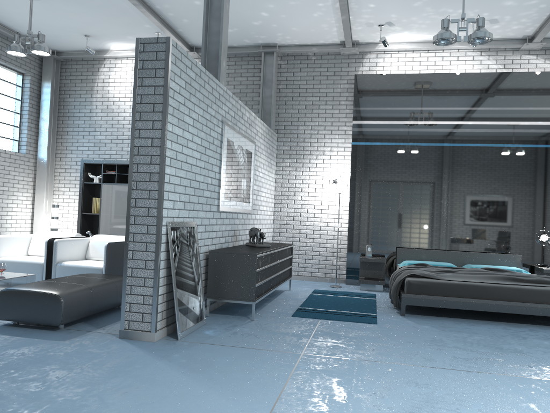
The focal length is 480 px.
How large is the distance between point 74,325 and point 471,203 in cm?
597

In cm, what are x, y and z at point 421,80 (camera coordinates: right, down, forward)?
(238, -204, 772)

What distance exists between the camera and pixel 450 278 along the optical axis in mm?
5578

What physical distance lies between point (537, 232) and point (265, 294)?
15.3 ft

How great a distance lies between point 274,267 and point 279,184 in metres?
2.73

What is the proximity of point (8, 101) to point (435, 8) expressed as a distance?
7.32 metres

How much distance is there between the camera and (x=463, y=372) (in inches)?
135

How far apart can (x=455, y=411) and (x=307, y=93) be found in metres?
6.36

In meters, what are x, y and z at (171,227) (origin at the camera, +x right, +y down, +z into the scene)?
(-0.89, 0.18, 4.08)

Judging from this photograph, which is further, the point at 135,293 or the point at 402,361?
the point at 135,293

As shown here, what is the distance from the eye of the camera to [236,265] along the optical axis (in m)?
4.86

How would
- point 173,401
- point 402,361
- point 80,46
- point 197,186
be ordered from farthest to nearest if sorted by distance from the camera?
point 80,46 > point 197,186 > point 402,361 > point 173,401

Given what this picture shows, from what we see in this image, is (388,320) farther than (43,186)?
No

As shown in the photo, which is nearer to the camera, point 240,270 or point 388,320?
point 240,270

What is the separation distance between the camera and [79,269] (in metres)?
5.79

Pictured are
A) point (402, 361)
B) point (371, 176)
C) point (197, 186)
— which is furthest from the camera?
point (371, 176)

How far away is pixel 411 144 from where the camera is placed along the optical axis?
772cm

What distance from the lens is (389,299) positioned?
655cm

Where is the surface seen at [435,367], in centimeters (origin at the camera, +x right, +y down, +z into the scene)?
(119, 119, 353)

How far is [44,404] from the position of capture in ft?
8.33

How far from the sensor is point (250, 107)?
845 cm

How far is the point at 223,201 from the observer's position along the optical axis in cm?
544

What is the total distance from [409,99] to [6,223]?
722 cm
